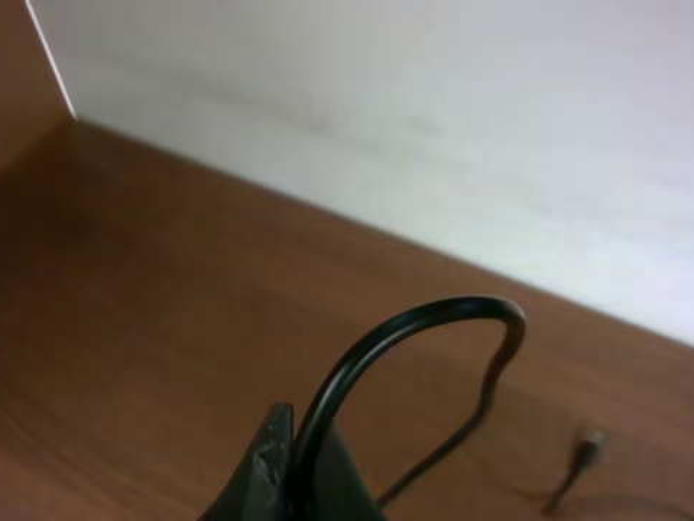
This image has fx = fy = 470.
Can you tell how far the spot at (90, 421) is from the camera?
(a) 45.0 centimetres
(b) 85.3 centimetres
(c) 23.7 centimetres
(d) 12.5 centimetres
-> (a)
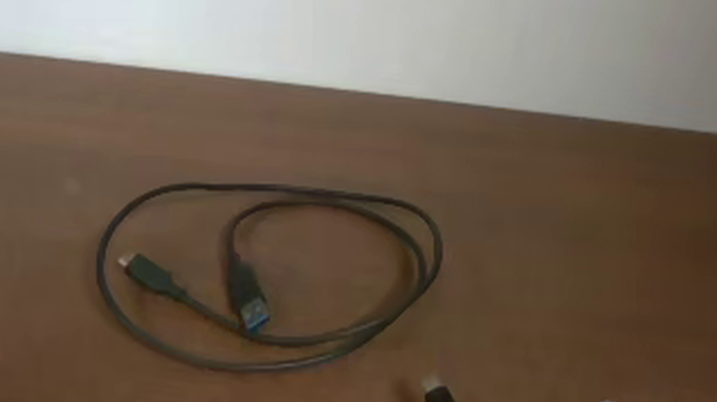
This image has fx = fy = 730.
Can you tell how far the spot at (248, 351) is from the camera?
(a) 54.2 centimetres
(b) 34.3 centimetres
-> (b)
